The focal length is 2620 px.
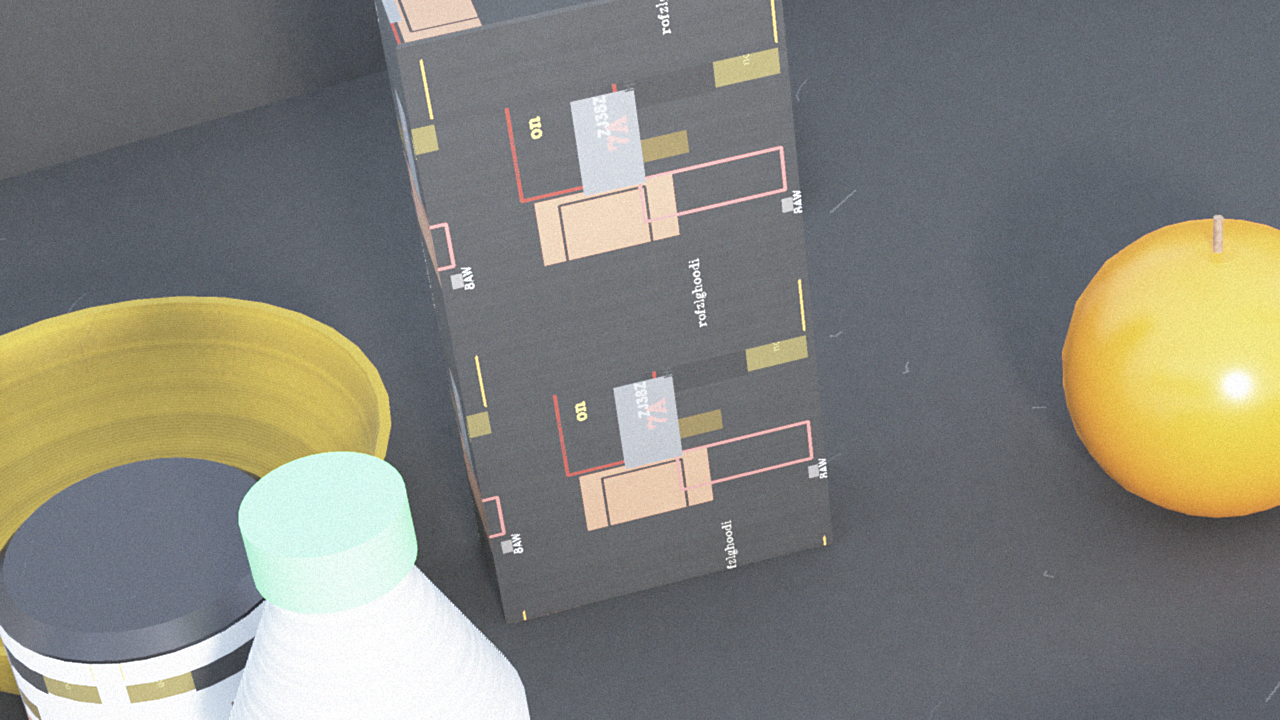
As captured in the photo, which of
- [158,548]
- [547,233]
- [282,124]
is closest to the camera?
[158,548]

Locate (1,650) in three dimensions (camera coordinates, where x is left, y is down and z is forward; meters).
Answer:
(0.157, 0.072, 0.646)

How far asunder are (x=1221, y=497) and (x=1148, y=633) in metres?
0.040

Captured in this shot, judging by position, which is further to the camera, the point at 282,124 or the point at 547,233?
the point at 282,124

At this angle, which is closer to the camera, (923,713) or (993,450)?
(923,713)

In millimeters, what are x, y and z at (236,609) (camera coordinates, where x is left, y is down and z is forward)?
(83, 51, 537)

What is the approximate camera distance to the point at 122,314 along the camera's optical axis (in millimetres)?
768

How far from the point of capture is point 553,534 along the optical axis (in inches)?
27.26

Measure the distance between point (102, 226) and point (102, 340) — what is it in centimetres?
14.1

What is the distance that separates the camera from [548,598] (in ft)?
2.309

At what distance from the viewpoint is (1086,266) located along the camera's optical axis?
2.667ft

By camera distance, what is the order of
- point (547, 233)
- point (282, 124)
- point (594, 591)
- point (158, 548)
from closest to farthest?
point (158, 548) < point (547, 233) < point (594, 591) < point (282, 124)

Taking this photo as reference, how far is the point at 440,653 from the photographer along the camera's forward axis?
47.7 cm

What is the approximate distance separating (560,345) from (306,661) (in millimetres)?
203

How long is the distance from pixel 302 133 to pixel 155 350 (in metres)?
0.187

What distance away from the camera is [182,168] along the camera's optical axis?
92.8 cm

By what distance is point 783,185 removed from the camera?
65.0 cm

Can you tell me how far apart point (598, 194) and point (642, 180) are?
0.011 m

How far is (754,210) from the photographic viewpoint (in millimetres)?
652

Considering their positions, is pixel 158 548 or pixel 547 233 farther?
pixel 547 233

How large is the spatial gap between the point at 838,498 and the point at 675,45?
0.167 metres

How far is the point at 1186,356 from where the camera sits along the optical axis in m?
0.664

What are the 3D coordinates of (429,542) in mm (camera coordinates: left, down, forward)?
(59, 52, 739)
